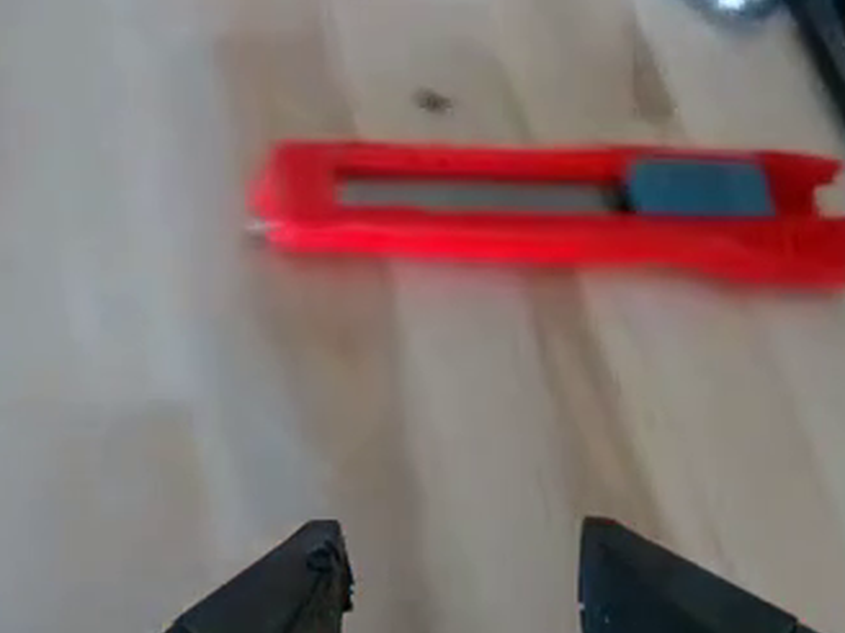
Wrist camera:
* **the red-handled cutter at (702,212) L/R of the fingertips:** right
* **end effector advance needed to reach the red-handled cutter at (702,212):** 95 millimetres
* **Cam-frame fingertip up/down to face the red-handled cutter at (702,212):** up
